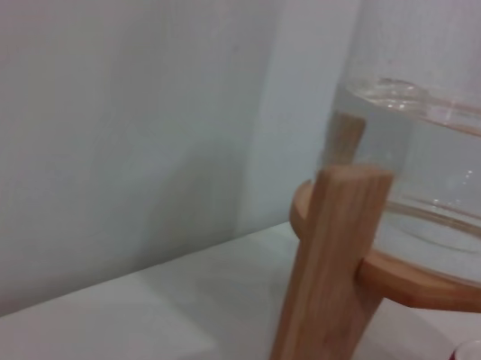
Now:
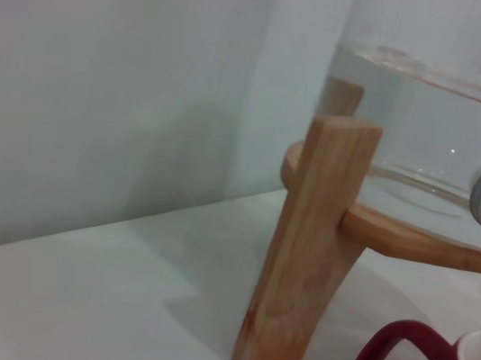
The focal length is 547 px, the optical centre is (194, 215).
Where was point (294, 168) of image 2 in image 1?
[303, 217]
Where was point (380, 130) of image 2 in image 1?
[391, 175]
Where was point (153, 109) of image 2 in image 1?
[155, 157]
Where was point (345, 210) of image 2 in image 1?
[360, 260]
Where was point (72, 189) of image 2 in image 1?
[78, 246]
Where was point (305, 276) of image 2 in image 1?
[325, 331]
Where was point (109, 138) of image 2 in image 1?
[112, 191]
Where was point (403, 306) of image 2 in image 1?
[433, 340]
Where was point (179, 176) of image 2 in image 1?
[188, 219]
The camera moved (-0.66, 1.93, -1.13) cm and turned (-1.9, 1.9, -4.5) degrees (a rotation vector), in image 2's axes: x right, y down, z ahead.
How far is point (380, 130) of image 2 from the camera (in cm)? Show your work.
In image 1: (391, 175)
Lens distortion: small
Without the rotation = (391, 175) rotated by (1.9, -1.9, 4.5) degrees = (374, 172)
Shift in y = 172 − 130 = 42 px
Pixels from centre = 172 − 215 = -43 px
Depth = (focal length × move down − pixels from centre × move ahead) / shift = (547 × 1.93 − (-43) × (-1.13)) / 42 = (1055.71 − 48.59) / 42 = 1007.12 / 42 = 24.0 cm
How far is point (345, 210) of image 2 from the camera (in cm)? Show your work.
In image 1: (360, 260)
Lens distortion: small
Without the rotation = (360, 260) rotated by (1.9, -1.9, 4.5) degrees = (337, 253)
Shift in y = 253 − 210 = 43 px
Pixels from centre = 253 − 215 = 38 px
Depth = (focal length × move down − pixels from centre × move ahead) / shift = (547 × 1.93 − 38 × (-1.13)) / 43 = (1055.71 − (-42.94)) / 43 = 1098.65 / 43 = 25.6 cm
